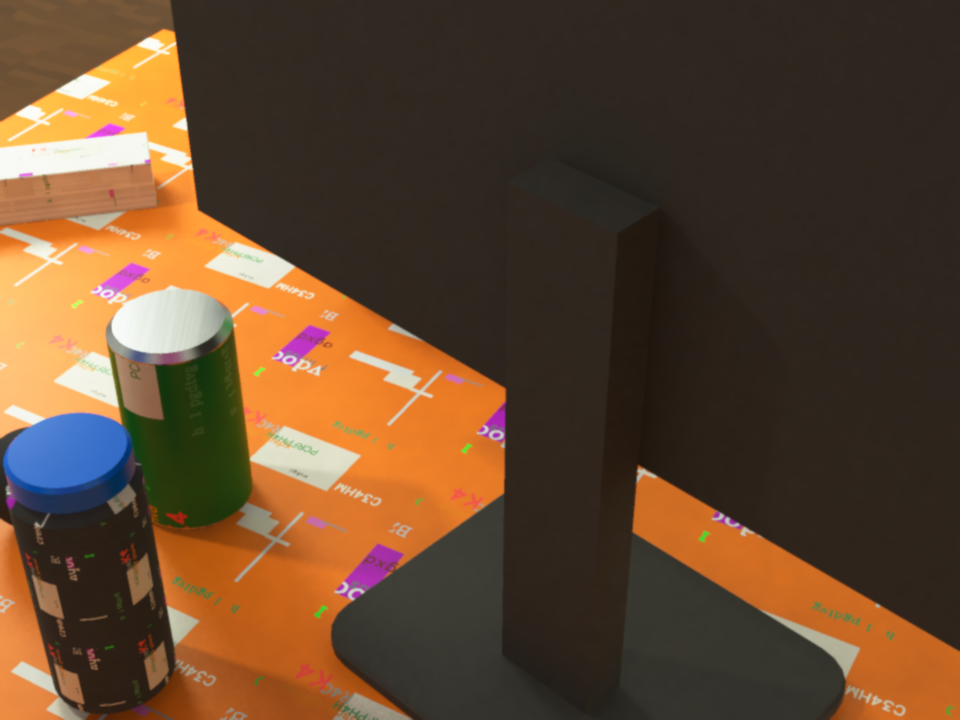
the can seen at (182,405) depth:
770mm
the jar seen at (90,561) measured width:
58mm
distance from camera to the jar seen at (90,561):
657mm
